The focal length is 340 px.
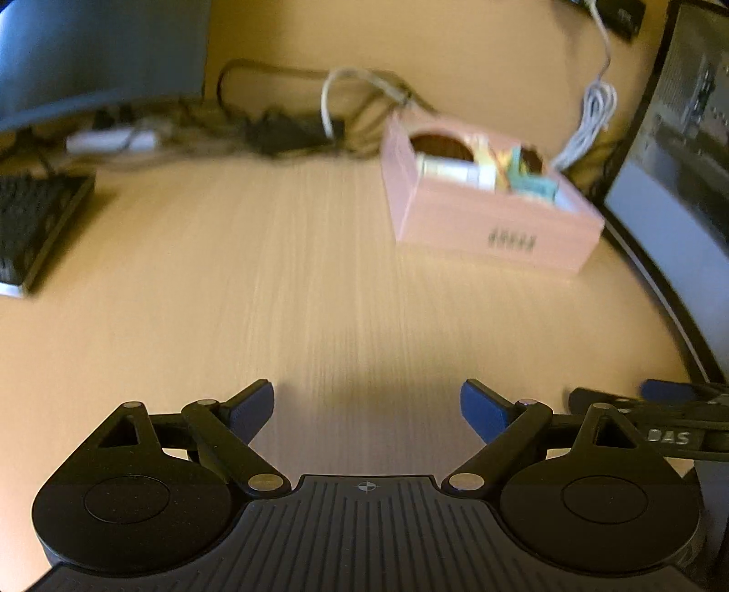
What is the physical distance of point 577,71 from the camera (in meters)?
0.340

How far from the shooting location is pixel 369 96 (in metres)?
0.390

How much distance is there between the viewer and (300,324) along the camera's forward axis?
20.9cm

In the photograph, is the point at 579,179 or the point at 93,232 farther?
the point at 579,179

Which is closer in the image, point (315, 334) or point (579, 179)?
point (315, 334)

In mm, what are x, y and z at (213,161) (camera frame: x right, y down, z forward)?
(-172, -157, 332)

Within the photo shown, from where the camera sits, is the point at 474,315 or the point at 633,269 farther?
the point at 633,269

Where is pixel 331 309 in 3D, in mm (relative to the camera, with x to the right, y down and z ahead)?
(-23, 5, 222)

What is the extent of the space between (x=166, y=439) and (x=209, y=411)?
17mm

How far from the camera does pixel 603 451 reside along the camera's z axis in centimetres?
6.0

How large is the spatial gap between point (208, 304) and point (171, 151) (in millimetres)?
264

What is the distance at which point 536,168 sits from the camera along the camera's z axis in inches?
13.77

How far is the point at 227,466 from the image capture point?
0.213ft

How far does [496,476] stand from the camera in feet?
0.206

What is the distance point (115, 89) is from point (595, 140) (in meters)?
0.630

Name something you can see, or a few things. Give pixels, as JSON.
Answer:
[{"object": "keyboard", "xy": [32, 223]}]

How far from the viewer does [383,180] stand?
1.178 feet

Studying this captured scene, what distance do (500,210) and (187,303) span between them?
9.72 inches
